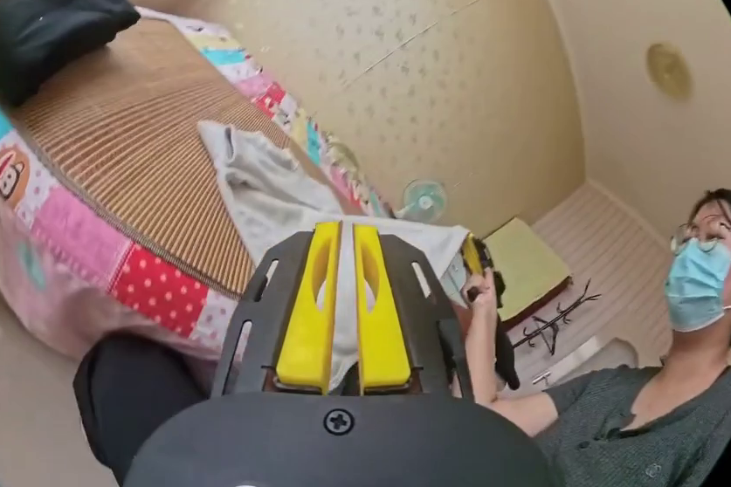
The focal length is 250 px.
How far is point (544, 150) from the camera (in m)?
2.19
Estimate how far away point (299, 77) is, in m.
1.61
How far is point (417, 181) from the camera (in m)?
2.06
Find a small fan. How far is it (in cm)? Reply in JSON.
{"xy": [426, 202], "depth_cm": 205.0}
